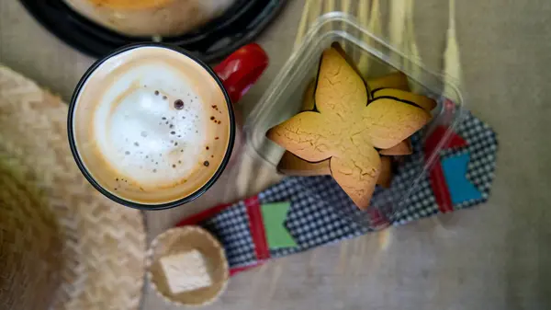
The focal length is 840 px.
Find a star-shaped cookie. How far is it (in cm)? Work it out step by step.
Location: (348, 128)
Edges: (315, 98), (379, 157)
Size in pixels = sqrt((379 - 315)^2 + (157 - 98)^2) = 87 px
Real size: about 4.7 cm
Depth = focal length * real size / size in pixels = 840 * 4.7 / 87 = 45.4 cm
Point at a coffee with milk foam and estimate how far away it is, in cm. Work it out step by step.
Location: (151, 124)
Edges: (95, 69), (206, 181)
Size in pixels = sqrt((206 - 95)^2 + (181 - 69)^2) = 158 px
Real size: about 8.5 cm
Depth = focal length * real size / size in pixels = 840 * 8.5 / 158 = 45.2 cm
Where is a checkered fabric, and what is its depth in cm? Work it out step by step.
Location: (341, 212)
Edges: (222, 243), (492, 157)
Size in pixels = sqrt((492 - 222)^2 + (243 - 157)^2) = 283 px
Real size: about 17.1 cm
Depth = focal length * real size / size in pixels = 840 * 17.1 / 283 = 50.8 cm
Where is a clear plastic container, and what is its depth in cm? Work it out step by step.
Location: (378, 65)
Edges: (279, 73), (452, 130)
Size in pixels = sqrt((452 - 279)^2 + (130 - 73)^2) = 182 px
Real size: about 10.8 cm
Depth = focal length * real size / size in pixels = 840 * 10.8 / 182 = 49.8 cm
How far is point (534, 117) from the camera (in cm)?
50.5
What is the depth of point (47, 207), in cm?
50.2
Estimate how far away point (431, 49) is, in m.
0.503
